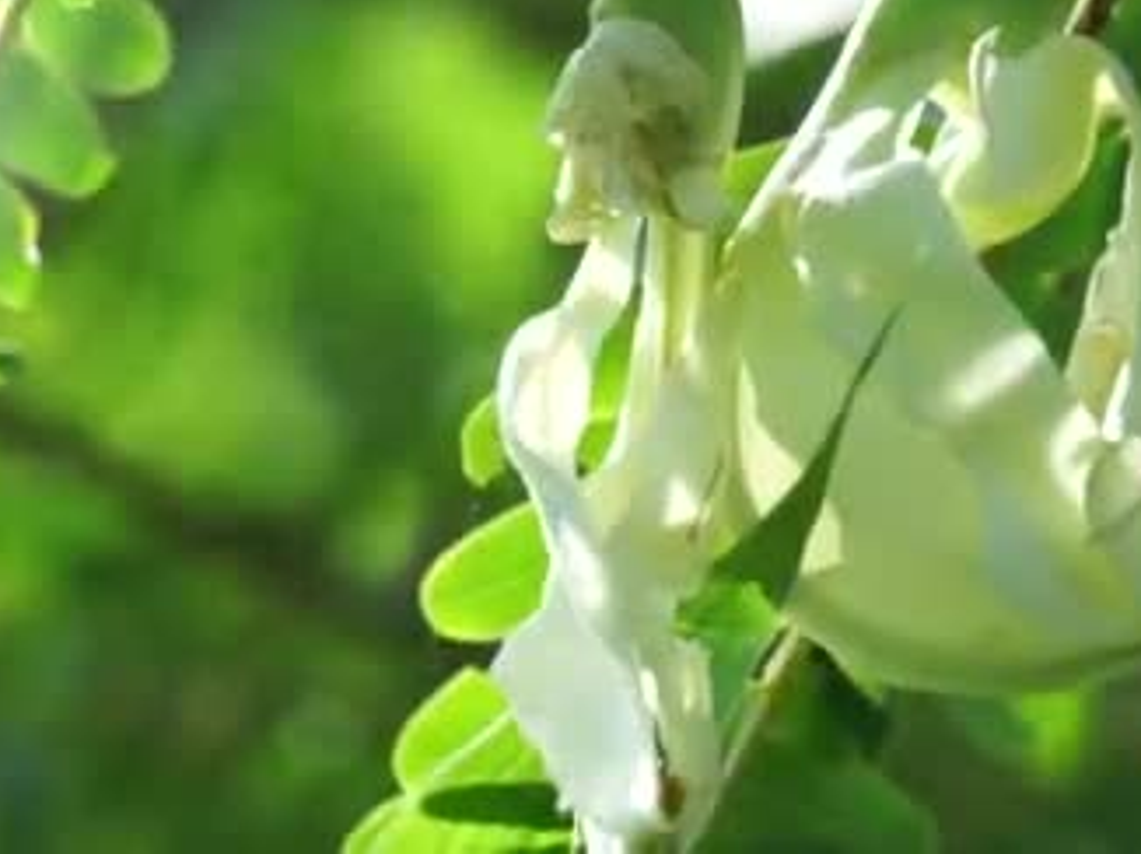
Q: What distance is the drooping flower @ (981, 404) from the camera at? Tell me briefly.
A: In this image, the depth of the drooping flower @ (981, 404) is roughly 521 mm.
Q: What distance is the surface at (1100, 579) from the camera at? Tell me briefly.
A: In this image, the depth of the surface at (1100, 579) is roughly 518 mm.
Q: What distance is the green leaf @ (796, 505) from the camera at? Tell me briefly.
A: In this image, the depth of the green leaf @ (796, 505) is roughly 517 mm.
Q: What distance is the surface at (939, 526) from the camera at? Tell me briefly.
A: In this image, the depth of the surface at (939, 526) is roughly 519 mm.
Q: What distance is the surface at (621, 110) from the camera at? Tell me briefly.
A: In this image, the depth of the surface at (621, 110) is roughly 540 mm.
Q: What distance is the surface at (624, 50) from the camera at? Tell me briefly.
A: In this image, the depth of the surface at (624, 50) is roughly 542 mm.
